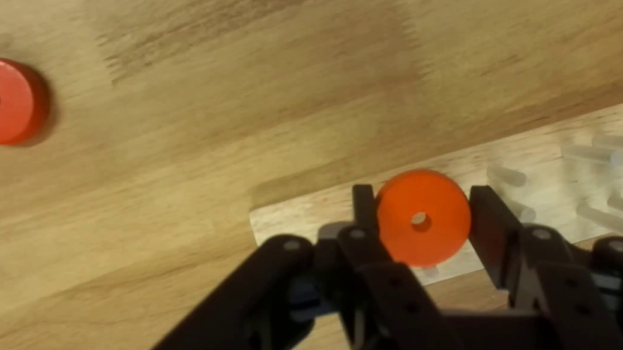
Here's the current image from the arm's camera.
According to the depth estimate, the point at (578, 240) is 18.7 cm from the camera.
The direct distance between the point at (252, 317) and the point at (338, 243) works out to 3.7 cm.
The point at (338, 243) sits 12.3 cm from the camera.
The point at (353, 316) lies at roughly 11.3 cm from the camera.
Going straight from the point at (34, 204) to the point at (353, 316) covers 16.9 cm.
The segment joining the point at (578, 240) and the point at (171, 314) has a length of 18.8 cm.
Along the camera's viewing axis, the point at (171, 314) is 21.3 cm out.
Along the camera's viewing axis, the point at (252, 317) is 9.4 cm out.
